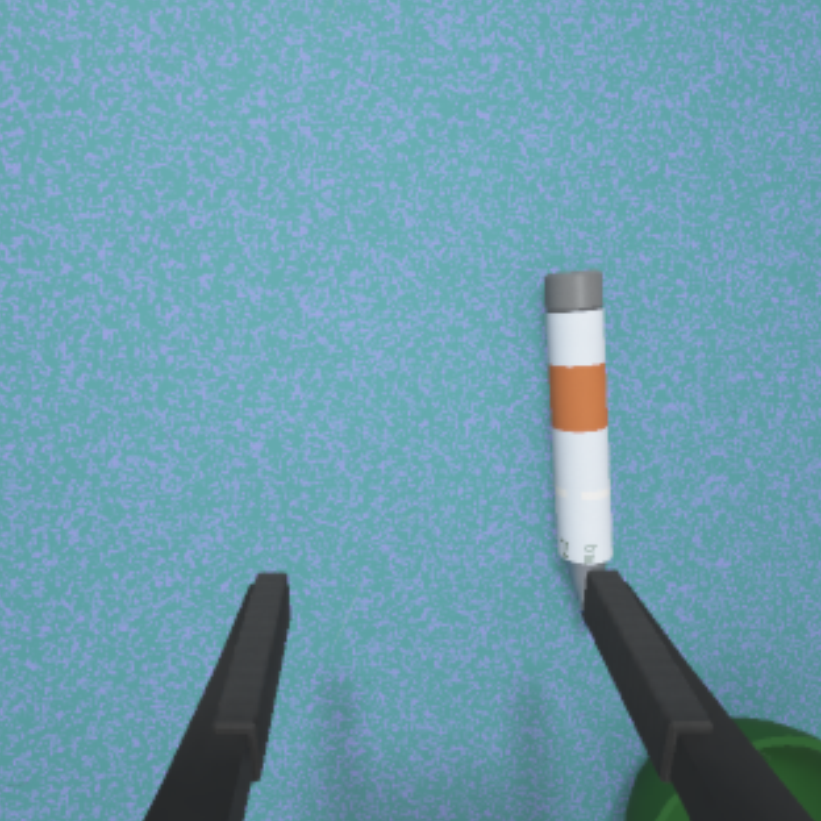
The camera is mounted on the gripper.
**Can you tell me how I should move the hand, sideways, vertically and forward or back, to get to the bowl seen at 801,769? I need it in inches. Reply in plain English.**
5.3 inches right, 4.8 inches down and 2.5 inches forward to reach the bowl seen at 801,769.

**In camera terms, does the TCP go up or down to point at pixel 377,772? Tell me briefly.**
Down, in its own frame.

**Report the horizontal and vertical correction that brings the gripper in line with the marker seen at 580,422. I need it in inches. Tell me briefly.**
Translate 1.9 inches right and 0.1 inches up.

**How do I get my jaws over to pixel 740,690? Need all three directions. I need it in inches. Tell me briefly.**
Move 4.7 inches right, 4.1 inches down and 3.1 inches forward.

**L/R offset to pixel 3,119 from the tips? I need it in inches. Tell me briefly.**
Roughly 4.2 inches left.

**Could you work out how far sideways the hand has to go to line up with pixel 377,772? I need it in inches. Tell me briefly.**
About 0.4 inches left, I think.

**What's the image-vertical offset of pixel 3,119 from the gripper's line in the wrist camera? I need it in inches. Tell me briefly.**
Target offset 3.3 inches up.

**Measured only along the gripper's pointing direction, how far away from the fingertips is pixel 377,772? I need it in inches. Tell me briefly.**
About 2.2 inches.

